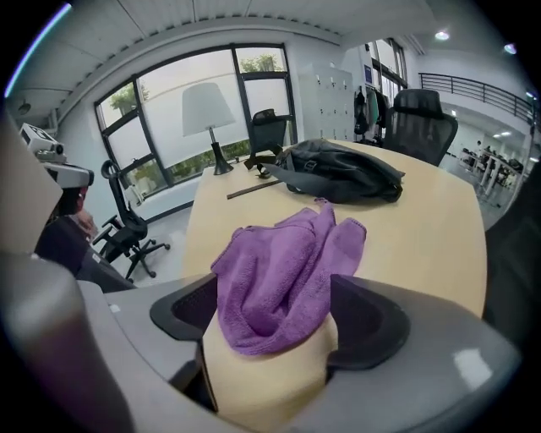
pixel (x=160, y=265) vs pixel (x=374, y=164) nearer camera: pixel (x=374, y=164)
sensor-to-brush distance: not in the image
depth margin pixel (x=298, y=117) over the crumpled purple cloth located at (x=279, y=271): 195 cm
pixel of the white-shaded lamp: (x=209, y=110)
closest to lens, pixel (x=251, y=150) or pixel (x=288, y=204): pixel (x=288, y=204)
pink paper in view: no
